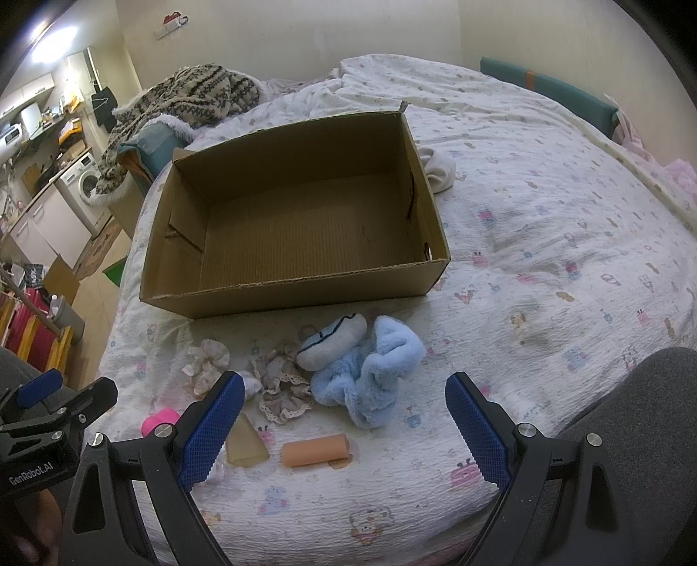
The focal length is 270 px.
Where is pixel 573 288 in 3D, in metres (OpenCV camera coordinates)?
(0.273, -0.017, 0.237)

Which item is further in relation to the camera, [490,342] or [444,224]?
[444,224]

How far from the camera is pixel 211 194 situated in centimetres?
32.5

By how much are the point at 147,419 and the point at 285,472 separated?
0.150 meters

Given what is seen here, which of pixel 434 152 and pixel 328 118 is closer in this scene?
pixel 328 118

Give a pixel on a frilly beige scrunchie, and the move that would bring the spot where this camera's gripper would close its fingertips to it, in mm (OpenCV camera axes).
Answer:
[283,392], offset (-55, 41, 88)

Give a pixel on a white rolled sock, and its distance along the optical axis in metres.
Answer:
(333, 342), 0.205 metres

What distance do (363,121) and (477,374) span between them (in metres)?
0.276

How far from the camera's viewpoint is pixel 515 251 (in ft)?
0.935

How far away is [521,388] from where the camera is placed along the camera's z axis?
188 millimetres

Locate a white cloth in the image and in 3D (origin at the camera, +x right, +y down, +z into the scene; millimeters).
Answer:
(440, 172), at (130, -179, 325)

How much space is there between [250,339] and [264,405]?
0.077 meters

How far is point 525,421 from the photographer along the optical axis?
0.549 ft

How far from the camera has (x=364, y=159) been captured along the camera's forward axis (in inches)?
11.90

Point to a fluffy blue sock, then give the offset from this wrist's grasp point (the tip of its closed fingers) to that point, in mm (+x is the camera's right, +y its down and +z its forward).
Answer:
[370, 379], offset (15, 15, 43)

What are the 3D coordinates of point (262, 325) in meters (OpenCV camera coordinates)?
(-0.089, 0.025, 0.273)

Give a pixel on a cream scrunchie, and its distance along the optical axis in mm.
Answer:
(208,364), 226 mm

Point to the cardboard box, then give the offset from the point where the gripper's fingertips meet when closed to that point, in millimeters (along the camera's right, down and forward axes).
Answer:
[279, 288], offset (-54, -48, 78)

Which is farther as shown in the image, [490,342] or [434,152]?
[434,152]

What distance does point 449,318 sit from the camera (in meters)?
0.235

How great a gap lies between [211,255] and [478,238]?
353 mm

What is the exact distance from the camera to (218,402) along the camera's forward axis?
86 millimetres

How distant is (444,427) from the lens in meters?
0.177
